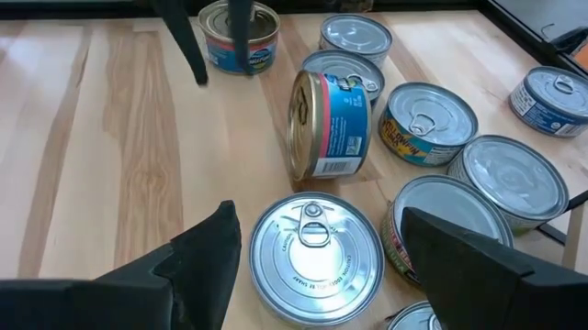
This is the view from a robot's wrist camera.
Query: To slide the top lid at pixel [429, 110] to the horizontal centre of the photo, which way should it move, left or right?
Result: left
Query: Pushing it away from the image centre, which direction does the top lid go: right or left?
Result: right
